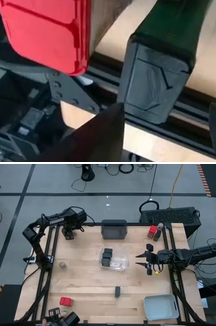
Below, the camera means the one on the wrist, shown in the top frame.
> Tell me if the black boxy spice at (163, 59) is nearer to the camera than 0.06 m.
No
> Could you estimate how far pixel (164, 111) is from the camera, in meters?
About 0.116 m
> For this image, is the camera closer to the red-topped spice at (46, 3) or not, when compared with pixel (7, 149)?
Yes
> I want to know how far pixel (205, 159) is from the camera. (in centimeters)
About 29.3 cm
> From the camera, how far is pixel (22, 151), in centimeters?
About 187.6 cm
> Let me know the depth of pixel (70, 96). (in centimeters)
About 27.6 cm
